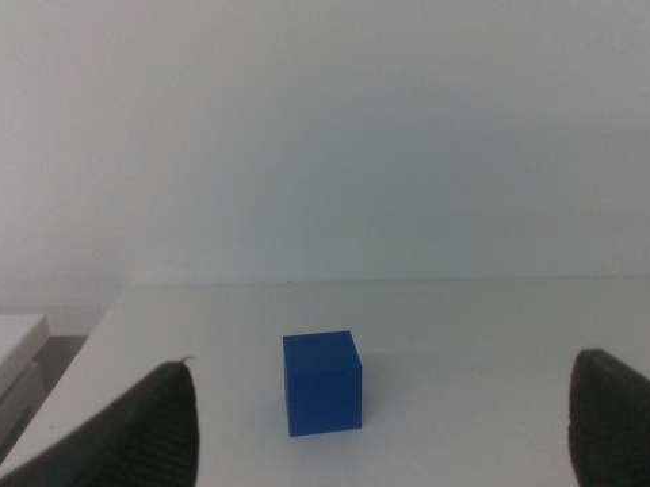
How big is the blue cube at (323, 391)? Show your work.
True size ≈ 6.9 cm
Endpoints: (319, 332), (327, 432)
Size in pixels = √((327 − 319)² + (432 − 332)²) = 100 px
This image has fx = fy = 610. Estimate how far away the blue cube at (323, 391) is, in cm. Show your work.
Depth = focal length × true size ÷ size in pixels = 610 × 6.9 ÷ 100 = 42.1 cm
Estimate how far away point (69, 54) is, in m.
0.555
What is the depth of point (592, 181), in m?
0.629
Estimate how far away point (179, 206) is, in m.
0.615
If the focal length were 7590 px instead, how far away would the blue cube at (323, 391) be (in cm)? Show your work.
Depth = focal length × true size ÷ size in pixels = 7590 × 6.9 ÷ 100 = 523.7 cm
